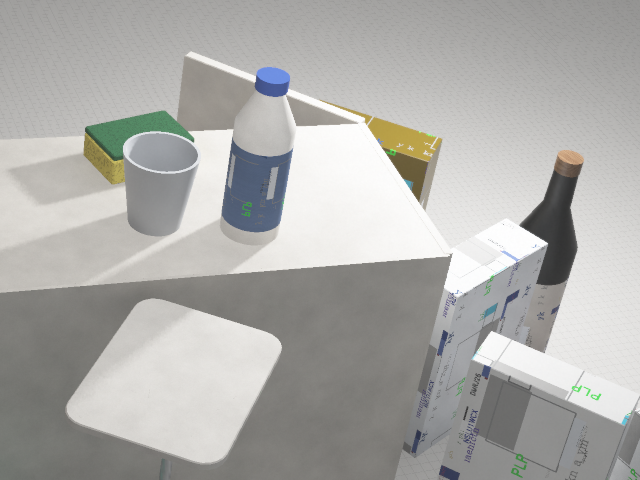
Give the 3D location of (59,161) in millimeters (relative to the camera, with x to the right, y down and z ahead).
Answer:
(-254, -77, 1410)

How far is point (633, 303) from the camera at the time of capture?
1.930m

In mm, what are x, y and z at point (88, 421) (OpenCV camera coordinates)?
(-182, 143, 1138)

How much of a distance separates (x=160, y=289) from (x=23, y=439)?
20.0 centimetres

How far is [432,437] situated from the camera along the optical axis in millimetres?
1621

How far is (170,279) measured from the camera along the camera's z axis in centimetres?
128.4

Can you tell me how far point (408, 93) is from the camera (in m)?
2.312

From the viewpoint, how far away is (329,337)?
1.393 m

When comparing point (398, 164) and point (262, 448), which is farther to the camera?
point (398, 164)

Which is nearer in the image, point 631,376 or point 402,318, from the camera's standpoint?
point 402,318

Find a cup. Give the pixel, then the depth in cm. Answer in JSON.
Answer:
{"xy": [158, 190], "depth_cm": 129.5}

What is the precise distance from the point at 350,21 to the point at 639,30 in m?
0.557

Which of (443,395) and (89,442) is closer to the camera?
(89,442)

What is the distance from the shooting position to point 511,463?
1.435 m

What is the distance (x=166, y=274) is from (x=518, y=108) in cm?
116.2

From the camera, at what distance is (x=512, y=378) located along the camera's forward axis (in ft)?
4.548

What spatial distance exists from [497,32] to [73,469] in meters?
1.415

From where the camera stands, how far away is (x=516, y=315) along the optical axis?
5.344 feet
